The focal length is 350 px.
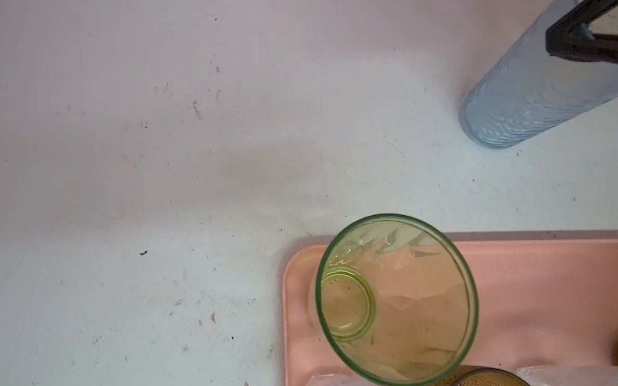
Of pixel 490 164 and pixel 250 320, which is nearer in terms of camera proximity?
pixel 250 320

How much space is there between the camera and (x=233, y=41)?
391 millimetres

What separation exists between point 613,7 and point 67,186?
1.426 feet

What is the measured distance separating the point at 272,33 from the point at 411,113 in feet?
0.562

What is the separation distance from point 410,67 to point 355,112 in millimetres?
79

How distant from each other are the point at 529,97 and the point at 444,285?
0.184 metres

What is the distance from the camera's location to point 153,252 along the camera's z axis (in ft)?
1.019

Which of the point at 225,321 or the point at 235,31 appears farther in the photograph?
the point at 235,31

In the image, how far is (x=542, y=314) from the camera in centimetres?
34.0

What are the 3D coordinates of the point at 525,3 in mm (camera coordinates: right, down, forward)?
(234, -195, 448)

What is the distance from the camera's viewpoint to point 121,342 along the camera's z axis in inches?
11.15

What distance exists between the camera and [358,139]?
0.373 metres

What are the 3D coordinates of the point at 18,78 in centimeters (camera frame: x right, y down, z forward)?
(-32.1, -11.9, 34.6)

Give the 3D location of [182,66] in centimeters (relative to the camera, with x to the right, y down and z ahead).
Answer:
(-14.0, -12.9, 37.4)

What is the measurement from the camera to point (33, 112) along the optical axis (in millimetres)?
336

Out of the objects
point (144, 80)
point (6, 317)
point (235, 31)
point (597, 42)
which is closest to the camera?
point (597, 42)

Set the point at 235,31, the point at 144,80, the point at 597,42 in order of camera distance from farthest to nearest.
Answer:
the point at 235,31
the point at 144,80
the point at 597,42

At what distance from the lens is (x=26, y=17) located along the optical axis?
370 millimetres

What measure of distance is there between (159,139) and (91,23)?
16.5 centimetres

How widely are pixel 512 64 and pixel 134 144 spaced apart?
0.342m

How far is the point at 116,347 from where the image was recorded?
28.1cm

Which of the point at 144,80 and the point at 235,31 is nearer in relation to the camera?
the point at 144,80

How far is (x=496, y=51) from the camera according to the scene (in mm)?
424
